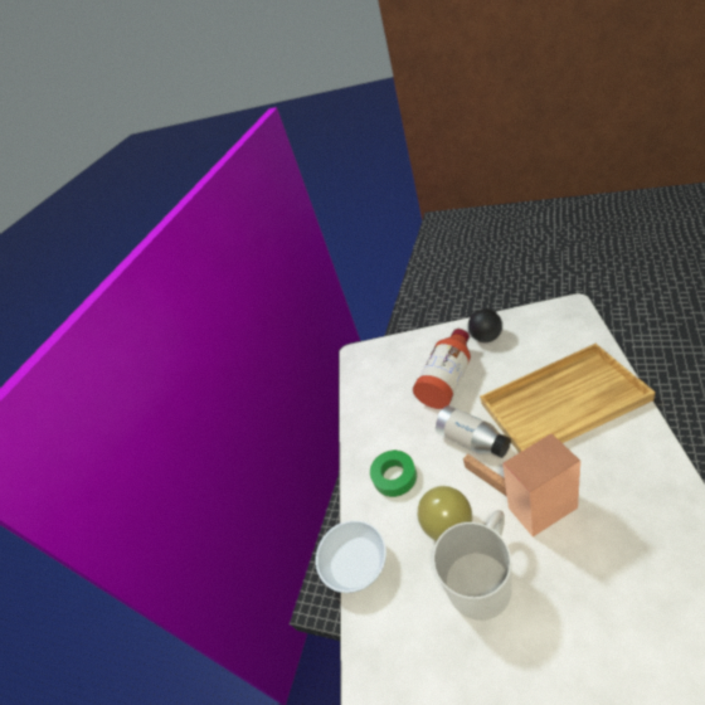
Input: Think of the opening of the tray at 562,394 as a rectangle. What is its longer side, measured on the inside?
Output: 19 centimeters.
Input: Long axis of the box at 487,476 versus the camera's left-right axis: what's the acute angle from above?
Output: 49 degrees.
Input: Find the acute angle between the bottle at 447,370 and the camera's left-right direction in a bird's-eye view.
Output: 62 degrees.
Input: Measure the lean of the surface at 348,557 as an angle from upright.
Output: 90 degrees.
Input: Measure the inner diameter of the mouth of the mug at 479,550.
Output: 8 centimeters.
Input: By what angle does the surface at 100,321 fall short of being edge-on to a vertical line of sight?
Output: 0 degrees.
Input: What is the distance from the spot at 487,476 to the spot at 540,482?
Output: 12 centimeters.
